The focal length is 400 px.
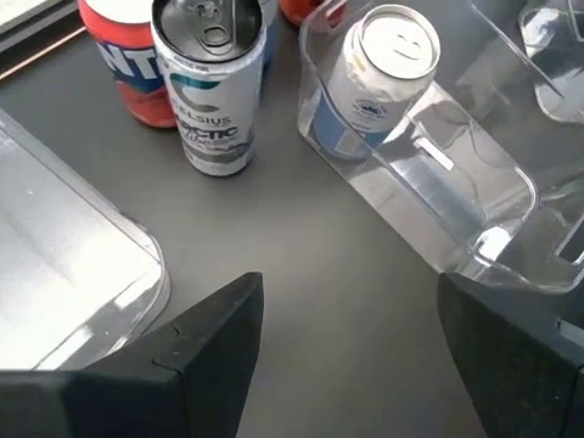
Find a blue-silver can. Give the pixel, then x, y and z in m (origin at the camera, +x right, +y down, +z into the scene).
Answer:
(380, 67), at (0.055, -0.094, 0.243)

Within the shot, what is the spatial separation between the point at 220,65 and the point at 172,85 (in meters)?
0.039

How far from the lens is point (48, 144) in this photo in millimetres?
332

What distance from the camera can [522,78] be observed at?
0.379 m

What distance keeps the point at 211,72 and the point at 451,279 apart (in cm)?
15.7

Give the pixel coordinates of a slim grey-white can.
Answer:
(209, 79)

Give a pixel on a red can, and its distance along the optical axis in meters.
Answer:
[122,61], 0.256 meters

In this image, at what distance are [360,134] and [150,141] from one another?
17.8 cm

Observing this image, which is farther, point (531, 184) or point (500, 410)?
point (531, 184)

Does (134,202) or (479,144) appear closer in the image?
(134,202)

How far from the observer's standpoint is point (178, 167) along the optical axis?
342 millimetres

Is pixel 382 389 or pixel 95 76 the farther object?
pixel 95 76

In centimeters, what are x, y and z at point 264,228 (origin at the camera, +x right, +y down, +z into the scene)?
(-2.3, 0.8, 33.9)

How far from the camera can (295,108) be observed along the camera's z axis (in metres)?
0.369

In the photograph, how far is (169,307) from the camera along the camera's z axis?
0.314m

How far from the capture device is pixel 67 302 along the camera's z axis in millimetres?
303

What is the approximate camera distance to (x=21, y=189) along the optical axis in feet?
1.043

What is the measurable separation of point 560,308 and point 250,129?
333 millimetres

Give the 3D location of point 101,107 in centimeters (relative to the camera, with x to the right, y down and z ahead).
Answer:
(-16.1, -9.4, 34.5)

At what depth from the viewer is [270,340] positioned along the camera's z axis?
31.7cm
